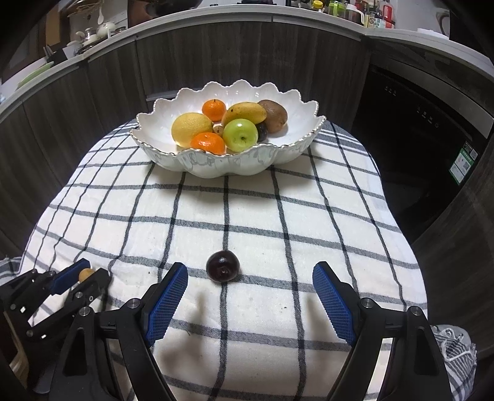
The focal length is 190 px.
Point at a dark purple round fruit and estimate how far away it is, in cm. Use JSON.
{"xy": [222, 265], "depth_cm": 14.2}
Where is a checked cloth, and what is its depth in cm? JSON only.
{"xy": [258, 336], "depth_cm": 12.5}
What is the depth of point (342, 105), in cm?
65.9
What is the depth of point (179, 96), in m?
0.298
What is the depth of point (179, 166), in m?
0.189
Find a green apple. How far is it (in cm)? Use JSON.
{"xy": [240, 131], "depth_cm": 22.7}
